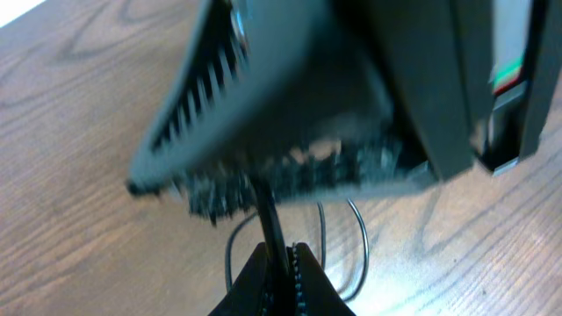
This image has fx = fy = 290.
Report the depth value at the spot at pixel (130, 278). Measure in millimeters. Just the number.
305

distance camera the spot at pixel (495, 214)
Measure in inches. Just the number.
12.3

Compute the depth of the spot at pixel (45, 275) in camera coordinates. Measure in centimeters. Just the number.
30.7

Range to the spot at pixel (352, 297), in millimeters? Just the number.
296

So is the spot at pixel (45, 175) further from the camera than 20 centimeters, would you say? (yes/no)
Yes.

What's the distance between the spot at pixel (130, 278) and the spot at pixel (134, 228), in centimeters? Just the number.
5.3

